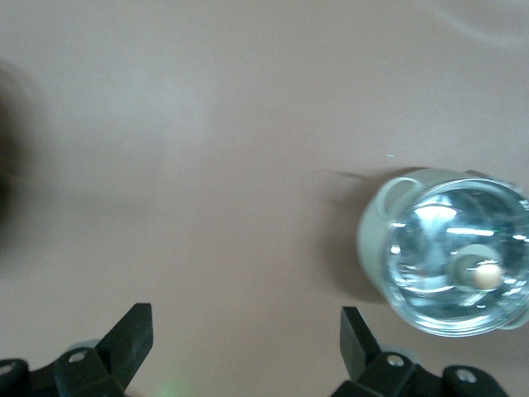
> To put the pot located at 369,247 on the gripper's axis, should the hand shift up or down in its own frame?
down
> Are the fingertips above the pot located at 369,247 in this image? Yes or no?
no
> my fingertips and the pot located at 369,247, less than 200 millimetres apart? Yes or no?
no
